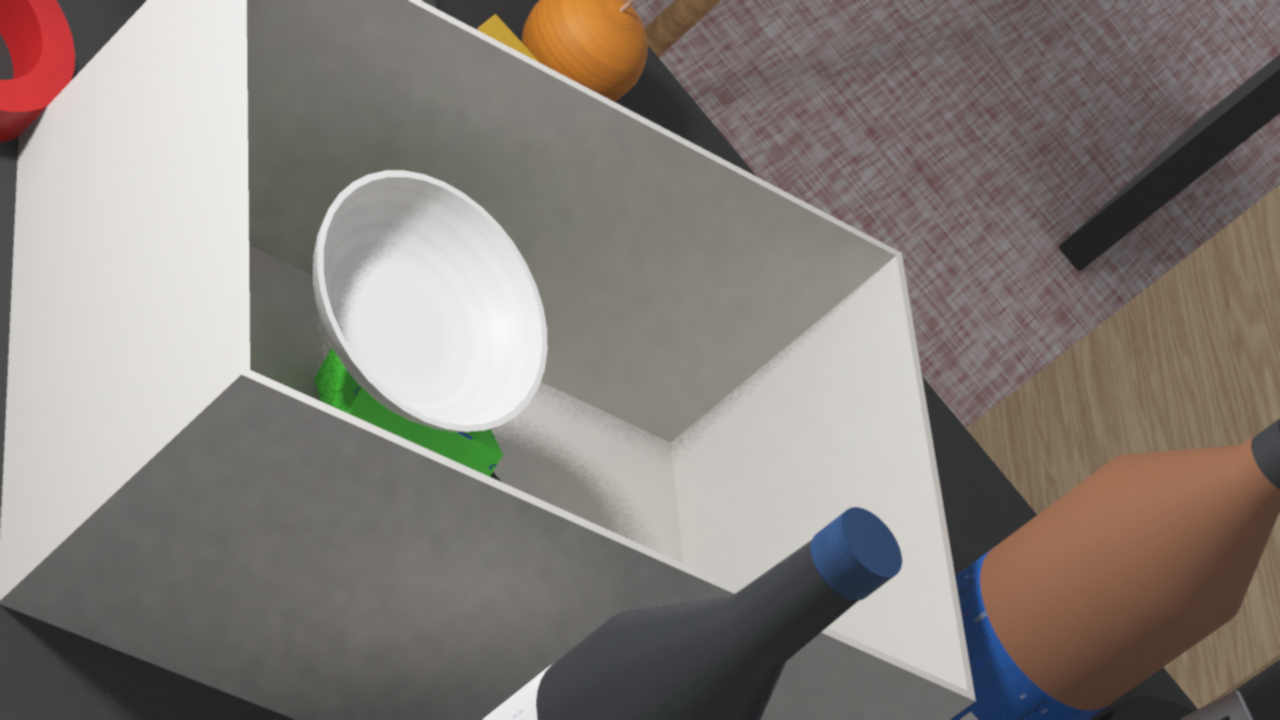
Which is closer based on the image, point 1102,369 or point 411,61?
point 411,61

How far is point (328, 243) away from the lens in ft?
5.259

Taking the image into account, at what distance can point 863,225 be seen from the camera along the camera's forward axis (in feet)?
11.791

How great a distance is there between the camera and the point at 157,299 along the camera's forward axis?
1.470 meters

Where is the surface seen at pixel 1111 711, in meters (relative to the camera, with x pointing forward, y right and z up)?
(1.924, 0.245, -0.182)

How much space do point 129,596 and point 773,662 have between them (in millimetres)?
274

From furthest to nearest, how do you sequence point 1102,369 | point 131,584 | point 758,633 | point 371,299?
point 1102,369 → point 371,299 → point 131,584 → point 758,633

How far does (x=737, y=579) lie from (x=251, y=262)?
0.273 metres

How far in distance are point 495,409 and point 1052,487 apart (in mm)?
1639

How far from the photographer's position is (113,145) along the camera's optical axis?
5.128ft

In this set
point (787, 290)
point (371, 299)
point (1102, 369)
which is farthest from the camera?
point (1102, 369)

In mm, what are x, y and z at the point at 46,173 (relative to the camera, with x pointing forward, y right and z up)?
(1609, -258, 81)

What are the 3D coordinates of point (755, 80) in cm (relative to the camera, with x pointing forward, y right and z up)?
(361.3, 11.3, 27.3)

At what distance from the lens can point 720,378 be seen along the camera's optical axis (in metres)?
1.807

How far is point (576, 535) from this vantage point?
1.477m

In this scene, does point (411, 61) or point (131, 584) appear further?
point (411, 61)

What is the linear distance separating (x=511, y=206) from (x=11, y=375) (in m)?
0.264

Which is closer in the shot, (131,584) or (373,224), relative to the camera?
(131,584)

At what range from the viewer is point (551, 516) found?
57.72 inches

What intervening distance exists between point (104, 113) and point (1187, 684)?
157.0cm

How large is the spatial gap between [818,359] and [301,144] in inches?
10.89

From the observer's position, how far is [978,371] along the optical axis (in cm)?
358.2

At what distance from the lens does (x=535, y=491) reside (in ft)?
5.732
